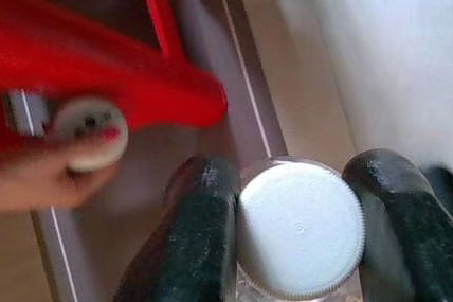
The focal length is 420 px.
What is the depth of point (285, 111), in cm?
66.2
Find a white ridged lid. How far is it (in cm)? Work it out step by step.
Position in the image: (300, 215)
Endpoints: (301, 162), (301, 298)
Apparent span = 298 - 162 = 136 px
Physical span ≈ 2.7 cm
Depth = focal length * physical span / apparent span = 420 * 2.7 / 136 = 8.3 cm
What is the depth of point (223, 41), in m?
0.649
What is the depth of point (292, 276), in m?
0.081
